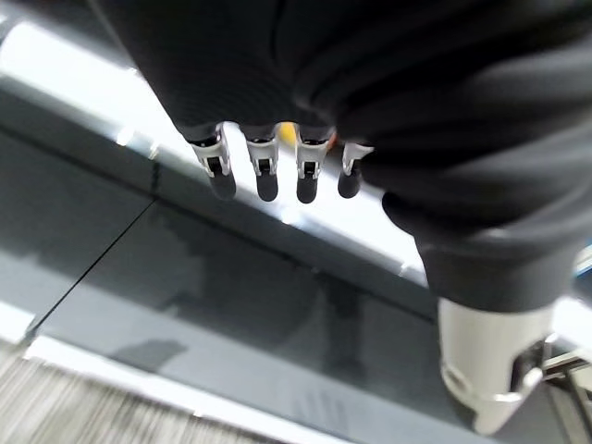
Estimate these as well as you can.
[request] Guess how far the spot at column 57, row 351 is from the lens.
A) 39.1cm B) 78.6cm
[reply] A
[request] Guess how far the spot at column 261, row 369 is from the lens.
A) 29.2cm B) 47.9cm C) 17.9cm
[reply] B
[request] Guess how far the spot at column 500, row 414 is from the lens.
A) 17.3cm B) 4.2cm C) 8.5cm
[reply] C
[request] Guess how far the spot at column 320, row 404 is from the lens.
A) 33.4cm B) 69.2cm C) 23.2cm D) 48.1cm
[reply] D
[request] Guess how far the spot at column 149, row 267 is from the lens.
A) 51.3cm B) 23.3cm
[reply] A
[request] Guess how far the spot at column 459, row 371 is from the lens.
A) 14.2cm B) 50.7cm C) 7.5cm D) 26.9cm
[reply] C
[request] Less than 20cm between the lens and the spot at column 154, row 423?
A) Yes B) No
[reply] B
[request] Please estimate how far the spot at column 500, row 414 lies from the spot at column 57, row 351.
A) 11.6cm B) 24.2cm C) 105.0cm D) 50.4cm
[reply] D
